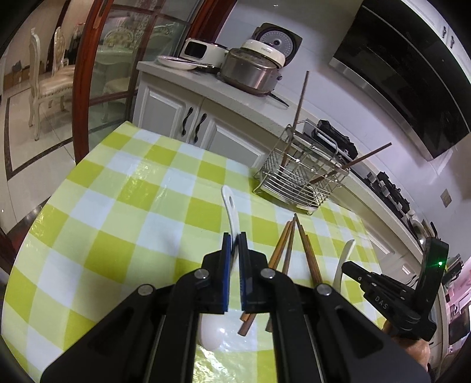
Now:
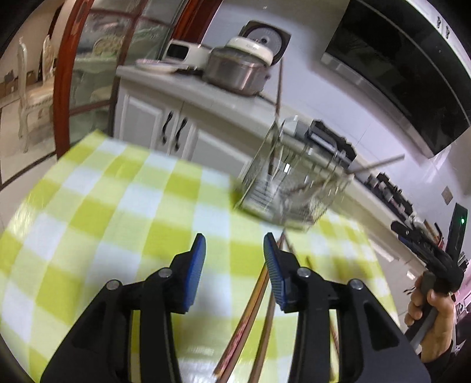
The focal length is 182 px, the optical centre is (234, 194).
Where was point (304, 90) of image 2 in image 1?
[312, 90]
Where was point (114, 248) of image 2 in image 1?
[160, 218]
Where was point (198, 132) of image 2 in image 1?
[216, 126]
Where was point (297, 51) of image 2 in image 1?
[307, 54]
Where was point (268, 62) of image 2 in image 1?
[281, 64]
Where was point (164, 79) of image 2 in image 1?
[183, 75]
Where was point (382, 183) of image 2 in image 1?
[381, 181]
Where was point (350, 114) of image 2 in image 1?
[355, 115]
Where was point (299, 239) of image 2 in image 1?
[304, 220]
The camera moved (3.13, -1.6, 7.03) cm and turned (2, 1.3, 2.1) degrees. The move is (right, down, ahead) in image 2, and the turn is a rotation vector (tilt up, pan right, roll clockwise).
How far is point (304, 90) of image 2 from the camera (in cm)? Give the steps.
Same point in image 1: (312, 90)
Lens distortion: too large to triangulate
Depth by eye ~ 84.7 cm
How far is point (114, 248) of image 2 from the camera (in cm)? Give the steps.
Same point in image 1: (160, 218)
Lens distortion: too large to triangulate
Depth by eye ~ 17.6 cm
